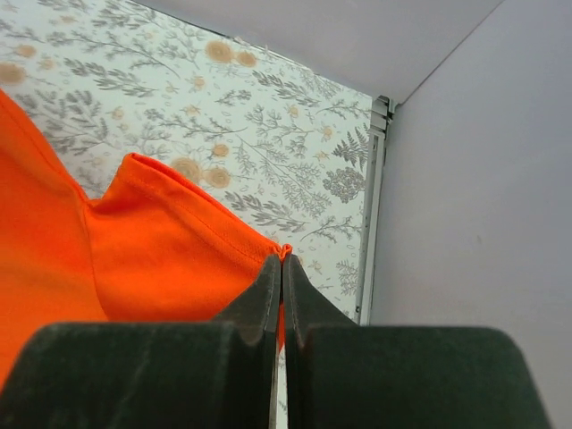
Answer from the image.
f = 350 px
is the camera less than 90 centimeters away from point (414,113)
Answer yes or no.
Yes.
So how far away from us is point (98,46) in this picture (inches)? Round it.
Roughly 18 inches.
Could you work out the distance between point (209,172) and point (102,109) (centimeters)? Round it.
Roughly 15 centimeters.
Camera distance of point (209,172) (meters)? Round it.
Roughly 0.44 meters.
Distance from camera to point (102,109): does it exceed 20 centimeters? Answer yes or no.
Yes.
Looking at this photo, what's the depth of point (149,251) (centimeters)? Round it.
Roughly 19 centimeters.
